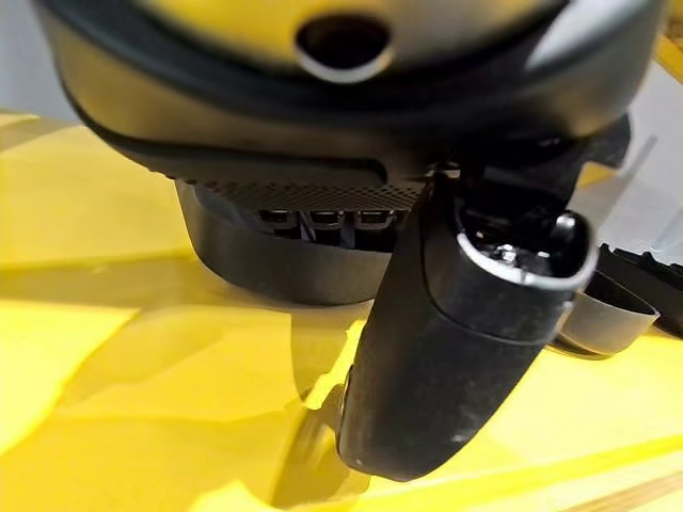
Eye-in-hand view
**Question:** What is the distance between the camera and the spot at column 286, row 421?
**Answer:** 106 mm.

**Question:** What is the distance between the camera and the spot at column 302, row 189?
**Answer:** 73 mm.

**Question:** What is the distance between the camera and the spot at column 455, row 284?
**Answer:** 57 mm.

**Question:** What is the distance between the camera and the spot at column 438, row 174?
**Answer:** 62 mm.

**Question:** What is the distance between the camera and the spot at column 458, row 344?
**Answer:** 62 mm.

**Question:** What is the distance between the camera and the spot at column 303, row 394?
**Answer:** 114 mm.

